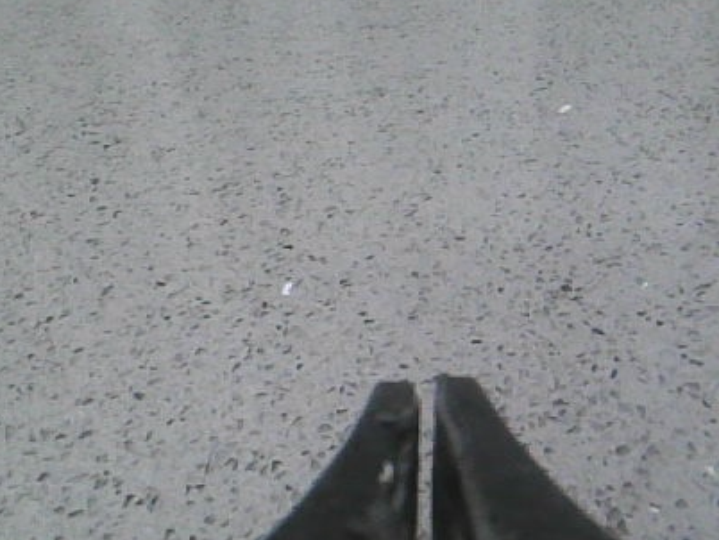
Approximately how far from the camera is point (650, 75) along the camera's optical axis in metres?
0.301

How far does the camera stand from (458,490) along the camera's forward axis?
0.086 metres

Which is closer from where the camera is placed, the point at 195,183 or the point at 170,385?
the point at 170,385

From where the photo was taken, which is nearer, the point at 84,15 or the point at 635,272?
the point at 635,272

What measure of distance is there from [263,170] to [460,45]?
0.360 ft

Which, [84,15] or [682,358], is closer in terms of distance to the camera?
[682,358]

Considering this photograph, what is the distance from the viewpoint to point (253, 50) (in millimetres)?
358

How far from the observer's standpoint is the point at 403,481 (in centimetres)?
8.6

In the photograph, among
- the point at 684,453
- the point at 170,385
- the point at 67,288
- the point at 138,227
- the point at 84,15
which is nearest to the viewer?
the point at 684,453

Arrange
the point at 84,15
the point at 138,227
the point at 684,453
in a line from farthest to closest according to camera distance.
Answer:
the point at 84,15 > the point at 138,227 > the point at 684,453

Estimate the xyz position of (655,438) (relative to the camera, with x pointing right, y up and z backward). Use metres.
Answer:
(0.059, -0.034, -0.175)

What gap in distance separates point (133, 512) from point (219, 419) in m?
0.026

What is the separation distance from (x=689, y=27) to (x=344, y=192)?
0.163 metres

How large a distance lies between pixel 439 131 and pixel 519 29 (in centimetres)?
8.8

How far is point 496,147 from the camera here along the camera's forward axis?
0.274 metres

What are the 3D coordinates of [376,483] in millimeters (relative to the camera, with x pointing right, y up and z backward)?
(2, -20, -85)

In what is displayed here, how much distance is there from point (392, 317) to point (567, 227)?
2.26 inches

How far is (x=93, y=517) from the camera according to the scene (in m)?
0.177

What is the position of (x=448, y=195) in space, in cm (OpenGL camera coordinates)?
(2.6, 2.2, -25.5)

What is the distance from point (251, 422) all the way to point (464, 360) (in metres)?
0.049

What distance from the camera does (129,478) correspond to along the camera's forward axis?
0.604ft

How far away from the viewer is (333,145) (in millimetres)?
286

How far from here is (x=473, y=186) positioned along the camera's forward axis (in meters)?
0.257
